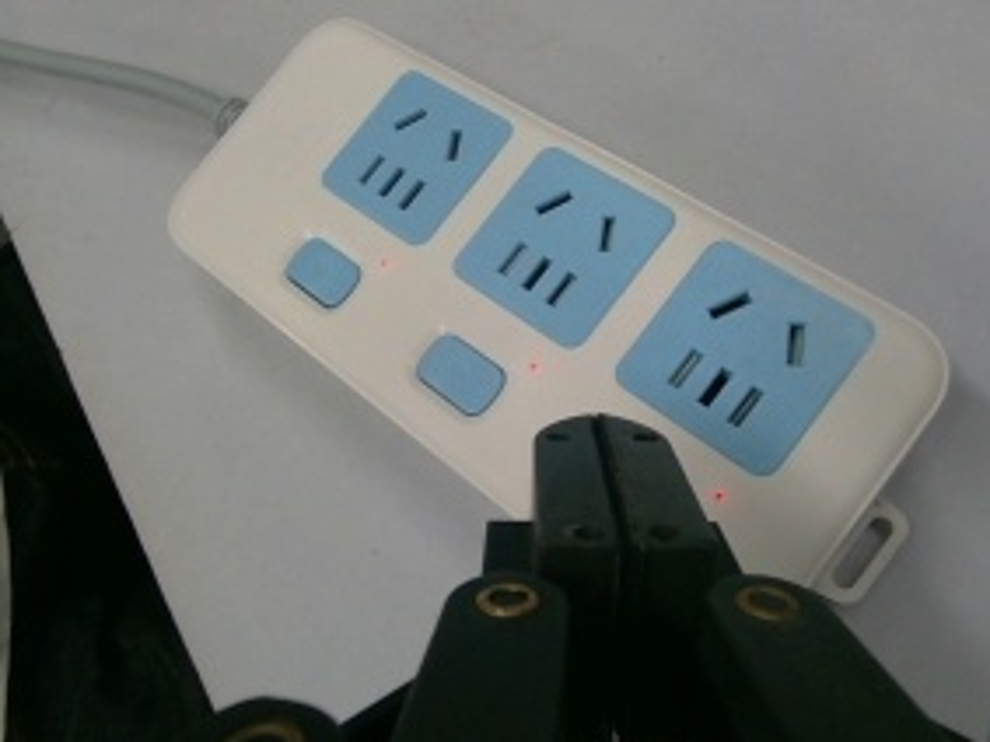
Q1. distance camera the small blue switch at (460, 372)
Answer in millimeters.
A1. 150 millimeters

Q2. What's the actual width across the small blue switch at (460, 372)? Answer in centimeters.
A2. 1.2 centimeters

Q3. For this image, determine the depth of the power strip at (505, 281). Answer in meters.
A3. 0.152 meters

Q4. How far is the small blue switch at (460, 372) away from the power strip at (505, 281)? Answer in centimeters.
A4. 2.0 centimeters

